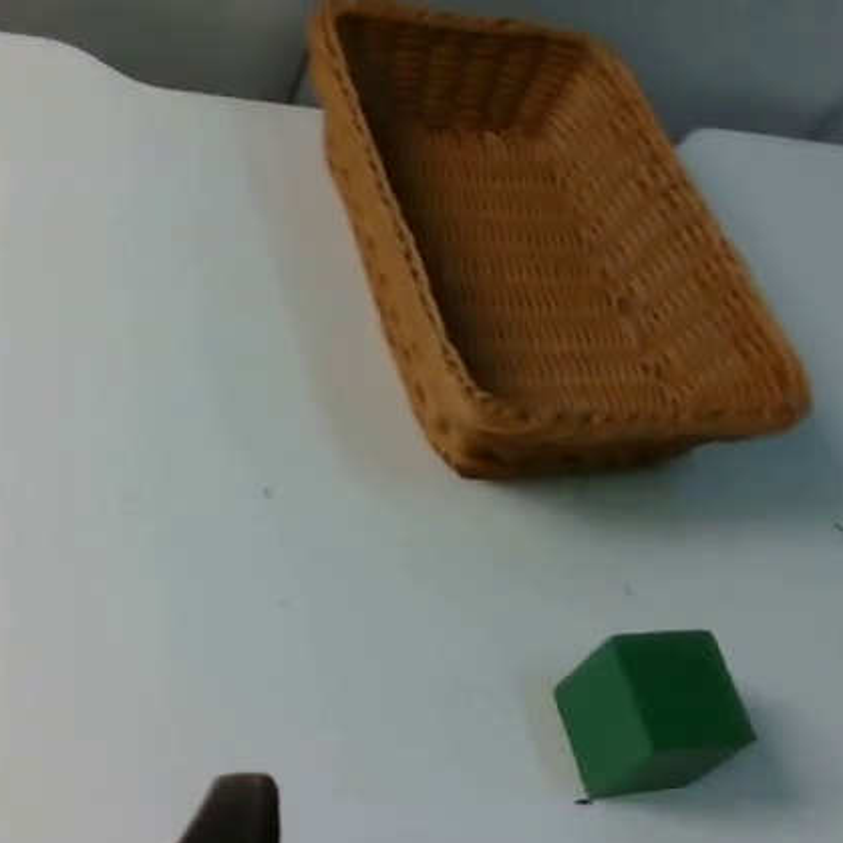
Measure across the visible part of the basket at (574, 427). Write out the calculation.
Actual span ≈ 18.6 cm
Opposite edges: (367, 278), (686, 171)
Span in pixels = √((686 - 367)² + (278 - 171)²) = 336 px
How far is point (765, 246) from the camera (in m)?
0.776
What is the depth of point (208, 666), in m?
0.478
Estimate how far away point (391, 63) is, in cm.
68.8
